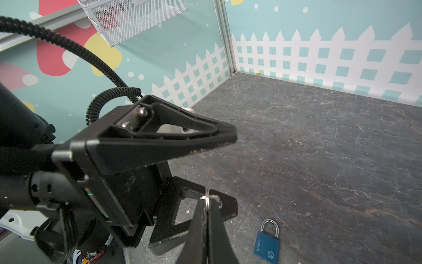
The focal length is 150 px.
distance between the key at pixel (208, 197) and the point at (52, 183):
4 inches
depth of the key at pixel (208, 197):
4 inches
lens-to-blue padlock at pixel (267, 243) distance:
10 inches
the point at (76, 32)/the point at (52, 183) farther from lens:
the point at (76, 32)
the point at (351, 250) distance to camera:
9 inches
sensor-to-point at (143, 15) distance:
16 inches
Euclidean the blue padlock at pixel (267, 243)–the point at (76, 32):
27 inches
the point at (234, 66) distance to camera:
32 inches
